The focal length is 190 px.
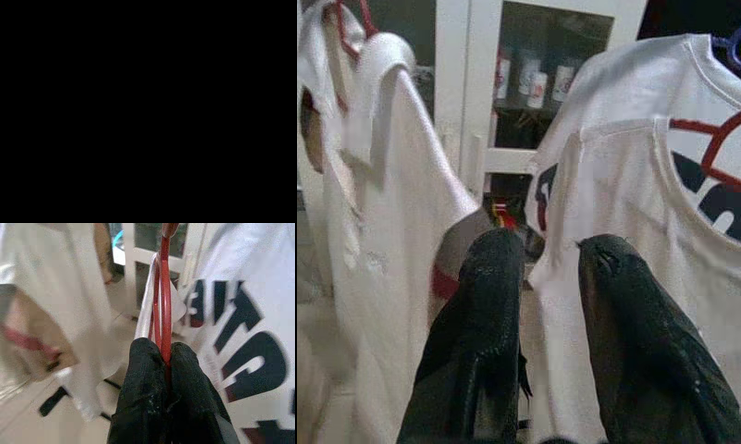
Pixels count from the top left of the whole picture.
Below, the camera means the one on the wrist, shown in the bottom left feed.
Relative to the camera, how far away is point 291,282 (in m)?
0.200

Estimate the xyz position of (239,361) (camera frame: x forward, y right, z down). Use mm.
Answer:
(269, 133, 44)

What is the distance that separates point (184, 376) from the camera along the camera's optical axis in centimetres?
6.8

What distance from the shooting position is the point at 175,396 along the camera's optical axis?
65 mm

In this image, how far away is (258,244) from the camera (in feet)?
0.732

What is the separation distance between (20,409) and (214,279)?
99.7 centimetres

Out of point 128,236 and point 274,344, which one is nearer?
point 274,344

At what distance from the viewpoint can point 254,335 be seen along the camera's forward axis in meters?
0.246

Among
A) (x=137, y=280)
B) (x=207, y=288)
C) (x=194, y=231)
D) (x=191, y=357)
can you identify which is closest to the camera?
(x=191, y=357)

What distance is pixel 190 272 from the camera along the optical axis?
797 millimetres

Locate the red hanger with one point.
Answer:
[165, 300]

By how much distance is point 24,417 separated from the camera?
0.844 m

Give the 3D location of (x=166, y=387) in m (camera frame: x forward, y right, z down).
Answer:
(0.071, 0.008, 0.021)

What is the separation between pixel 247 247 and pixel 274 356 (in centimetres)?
13.9

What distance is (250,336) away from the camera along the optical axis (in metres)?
0.251

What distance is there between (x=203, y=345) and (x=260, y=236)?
194mm

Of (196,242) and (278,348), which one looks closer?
(278,348)

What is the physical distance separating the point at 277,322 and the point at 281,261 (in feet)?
0.226
